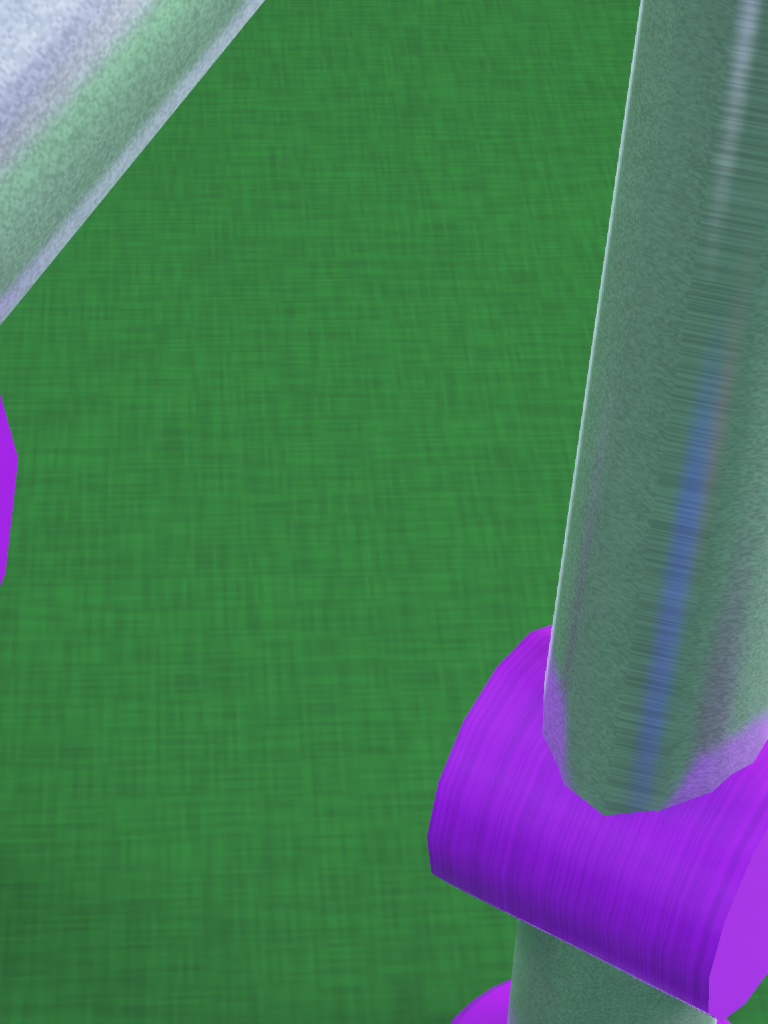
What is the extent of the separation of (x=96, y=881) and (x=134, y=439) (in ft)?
0.974

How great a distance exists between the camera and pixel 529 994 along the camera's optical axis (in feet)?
2.862

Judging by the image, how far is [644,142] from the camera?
0.688 meters

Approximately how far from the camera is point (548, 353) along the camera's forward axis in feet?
4.435

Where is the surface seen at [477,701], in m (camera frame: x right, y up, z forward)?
(0.030, -0.060, 0.826)

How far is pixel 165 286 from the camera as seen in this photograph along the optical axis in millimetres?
1388

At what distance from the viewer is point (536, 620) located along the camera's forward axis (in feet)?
3.888

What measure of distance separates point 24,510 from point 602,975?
0.485 m

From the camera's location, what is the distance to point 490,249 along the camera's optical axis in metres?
1.428

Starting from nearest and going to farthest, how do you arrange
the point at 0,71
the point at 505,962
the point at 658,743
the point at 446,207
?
the point at 0,71
the point at 658,743
the point at 505,962
the point at 446,207

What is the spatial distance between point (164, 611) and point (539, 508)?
0.636ft

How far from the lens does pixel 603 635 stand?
77.0cm

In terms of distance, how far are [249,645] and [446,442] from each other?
0.181m

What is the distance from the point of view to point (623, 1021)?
0.854m

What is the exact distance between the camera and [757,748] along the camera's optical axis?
799 mm

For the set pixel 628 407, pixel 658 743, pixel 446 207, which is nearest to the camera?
pixel 628 407

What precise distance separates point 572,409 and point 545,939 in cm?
50.4

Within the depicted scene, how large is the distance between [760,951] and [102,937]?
30.1cm

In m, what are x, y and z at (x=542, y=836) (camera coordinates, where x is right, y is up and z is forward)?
(0.050, -0.101, 0.810)

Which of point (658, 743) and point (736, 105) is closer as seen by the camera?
point (736, 105)

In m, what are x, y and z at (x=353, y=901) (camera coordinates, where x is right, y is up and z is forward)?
(-0.012, -0.157, 1.046)
